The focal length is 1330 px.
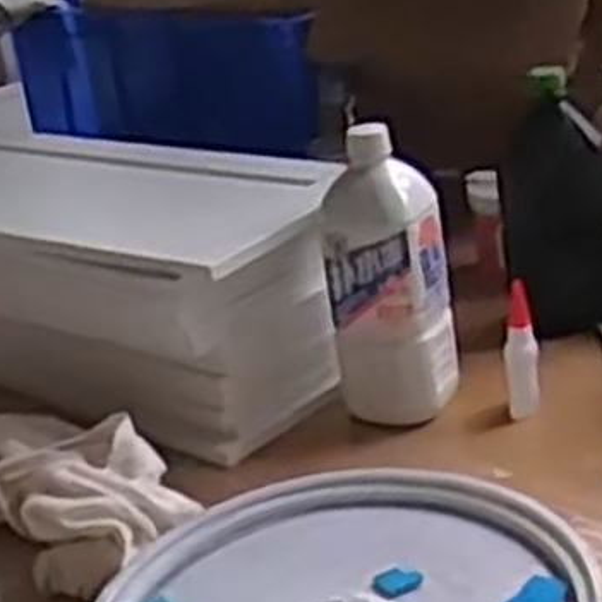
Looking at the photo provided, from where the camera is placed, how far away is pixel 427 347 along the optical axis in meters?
1.03

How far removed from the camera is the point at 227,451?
1.04m

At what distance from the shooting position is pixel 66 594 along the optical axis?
885mm

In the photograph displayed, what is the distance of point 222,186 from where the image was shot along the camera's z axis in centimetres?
119.8

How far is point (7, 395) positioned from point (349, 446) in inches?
14.33

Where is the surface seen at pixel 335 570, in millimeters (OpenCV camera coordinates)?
(22, 168, 831)

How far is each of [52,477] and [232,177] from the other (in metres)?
0.40

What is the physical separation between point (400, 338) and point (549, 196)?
229 millimetres

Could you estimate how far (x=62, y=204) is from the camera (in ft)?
4.16

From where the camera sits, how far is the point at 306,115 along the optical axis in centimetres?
158.5

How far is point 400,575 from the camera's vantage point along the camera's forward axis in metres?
0.81

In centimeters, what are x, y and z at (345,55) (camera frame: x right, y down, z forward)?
(5.4, -29.4, 159.0)

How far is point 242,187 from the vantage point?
1178mm

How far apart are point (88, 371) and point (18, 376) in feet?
0.45

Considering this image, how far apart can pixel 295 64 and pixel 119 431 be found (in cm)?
73.2

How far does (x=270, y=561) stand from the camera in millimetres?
837

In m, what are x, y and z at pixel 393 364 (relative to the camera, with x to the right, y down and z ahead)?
(0.073, 0.050, 1.041)
